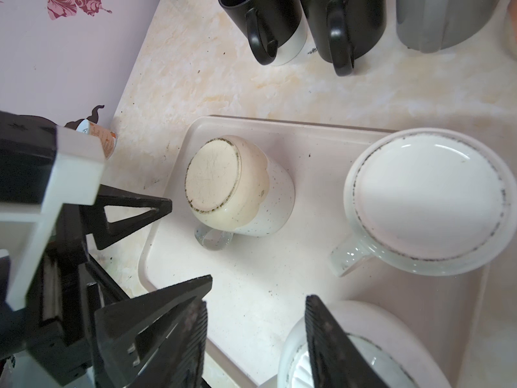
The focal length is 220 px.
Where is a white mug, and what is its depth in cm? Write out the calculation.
Position in the image: (432, 194)
Edge pixels: (424, 128), (425, 274)
Size in the image = √((425 - 424)² + (274 - 128)²) = 146 px
Real size ≈ 8.0 cm
Depth = focal length × real size / size in the image = 220 × 8.0 / 146 = 12.1 cm
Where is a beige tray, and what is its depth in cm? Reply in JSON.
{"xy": [267, 271], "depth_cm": 24.6}
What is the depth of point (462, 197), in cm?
11.4
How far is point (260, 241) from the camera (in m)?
0.26
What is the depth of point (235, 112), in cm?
34.4
